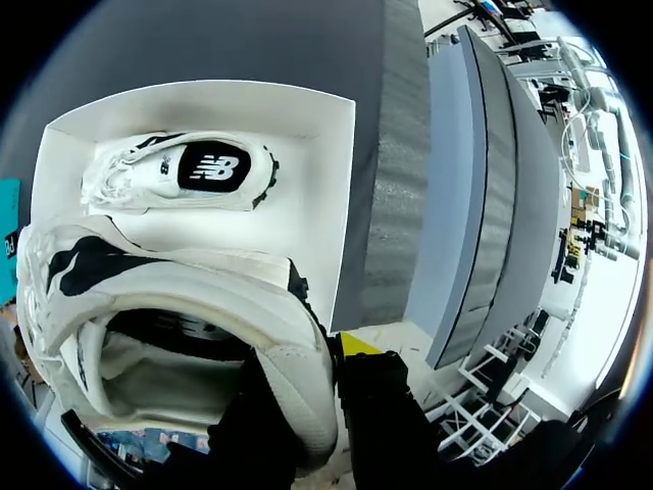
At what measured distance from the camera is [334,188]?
0.570 feet

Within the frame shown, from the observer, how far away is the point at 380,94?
29.6 centimetres

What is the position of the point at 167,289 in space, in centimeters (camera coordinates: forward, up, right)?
(6.3, -1.4, -5.7)

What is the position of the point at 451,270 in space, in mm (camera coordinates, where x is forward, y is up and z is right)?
(562, -58, 378)

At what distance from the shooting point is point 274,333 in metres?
0.070

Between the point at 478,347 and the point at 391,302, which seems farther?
the point at 478,347

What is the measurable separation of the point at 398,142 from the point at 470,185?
33.5 centimetres

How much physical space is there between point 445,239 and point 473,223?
4.49 inches

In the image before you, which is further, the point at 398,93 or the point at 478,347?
the point at 478,347

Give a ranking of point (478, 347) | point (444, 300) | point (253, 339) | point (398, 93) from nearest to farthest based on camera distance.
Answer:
1. point (253, 339)
2. point (398, 93)
3. point (444, 300)
4. point (478, 347)

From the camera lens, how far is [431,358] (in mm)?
588

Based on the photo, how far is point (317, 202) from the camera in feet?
0.771

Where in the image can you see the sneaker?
[173, 327]

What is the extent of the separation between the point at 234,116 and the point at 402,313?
453 millimetres

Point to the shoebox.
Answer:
(321, 185)

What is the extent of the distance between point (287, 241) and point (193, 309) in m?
0.243

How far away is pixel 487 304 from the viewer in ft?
1.888

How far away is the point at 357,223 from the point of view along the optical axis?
338 mm

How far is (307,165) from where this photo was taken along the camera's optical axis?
28.0cm
